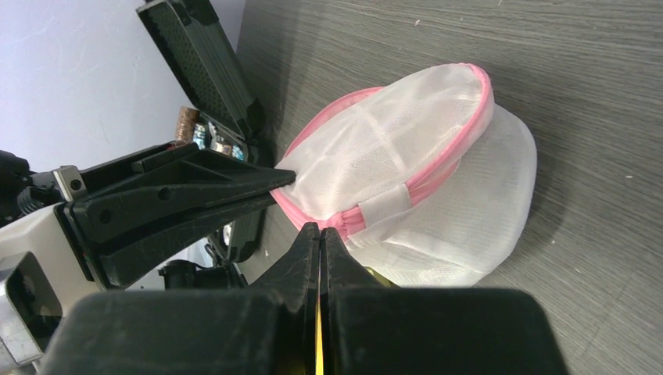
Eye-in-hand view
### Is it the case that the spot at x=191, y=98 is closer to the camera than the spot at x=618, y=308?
no

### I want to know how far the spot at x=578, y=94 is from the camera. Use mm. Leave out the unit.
215

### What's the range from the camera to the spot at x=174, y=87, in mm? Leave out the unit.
744

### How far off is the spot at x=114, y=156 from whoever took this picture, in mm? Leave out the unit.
750

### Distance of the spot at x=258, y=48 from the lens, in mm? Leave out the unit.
609

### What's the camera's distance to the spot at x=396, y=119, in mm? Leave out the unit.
198

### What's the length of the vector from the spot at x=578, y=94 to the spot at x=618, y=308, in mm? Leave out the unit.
133

